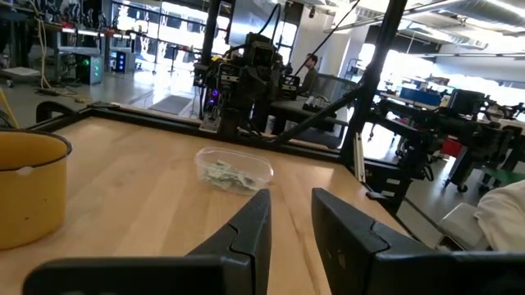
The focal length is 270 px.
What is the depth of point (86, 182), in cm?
41.0
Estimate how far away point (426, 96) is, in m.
3.641
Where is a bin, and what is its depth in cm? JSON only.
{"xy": [35, 152], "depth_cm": 31.5}
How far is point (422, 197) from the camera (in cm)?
289.1
